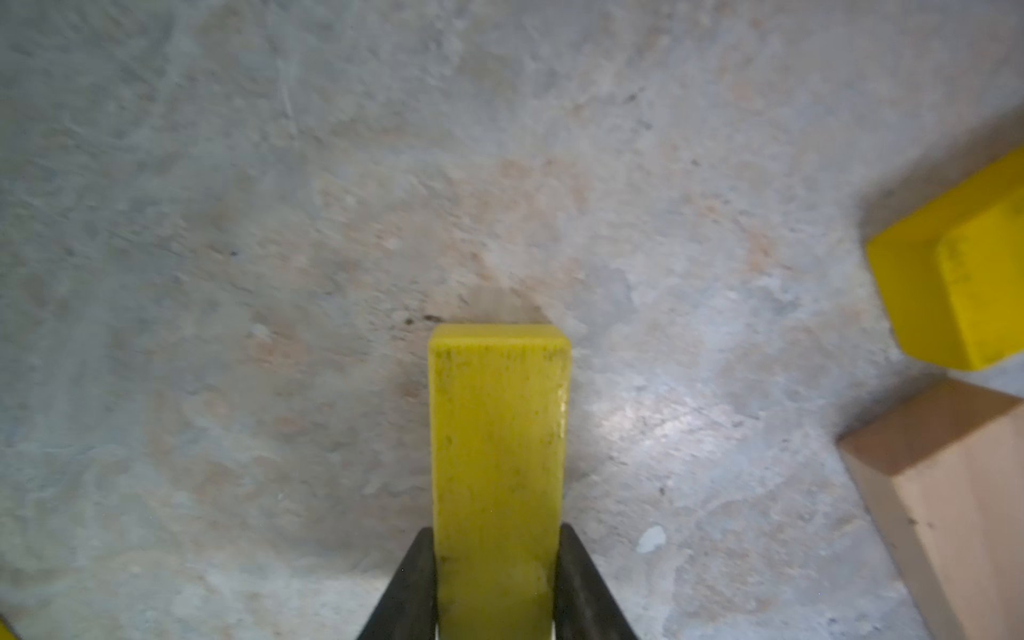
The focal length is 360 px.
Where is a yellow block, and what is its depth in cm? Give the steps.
Pixel: (492, 463)
Opposite edges: (433, 482), (562, 482)
Span in the image = 562 - 433 = 129 px
Real span ≈ 2.7 cm
Distance from the camera = focal length * real span / span in the image = 360 * 2.7 / 129 = 7.5 cm
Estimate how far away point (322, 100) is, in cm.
7.1
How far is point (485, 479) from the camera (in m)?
0.07
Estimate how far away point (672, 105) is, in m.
0.07
